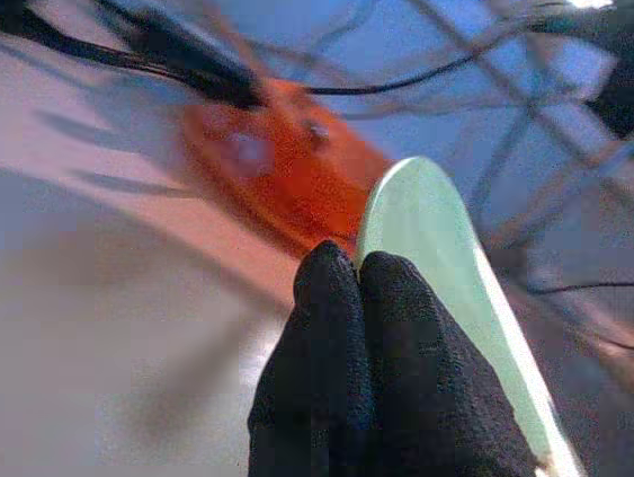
1. Judge whether pixel [107, 104] lies more than 17 cm away from the camera. Yes or no?
Yes
2. Which has the larger distance to the camera, pixel [451, 277] or pixel [391, 392]?
Pixel [451, 277]
3. Quick one: depth of pixel [559, 69]?
50.8 cm
4. What distance separates pixel [559, 69] from pixel [115, 259]?
51.8 cm
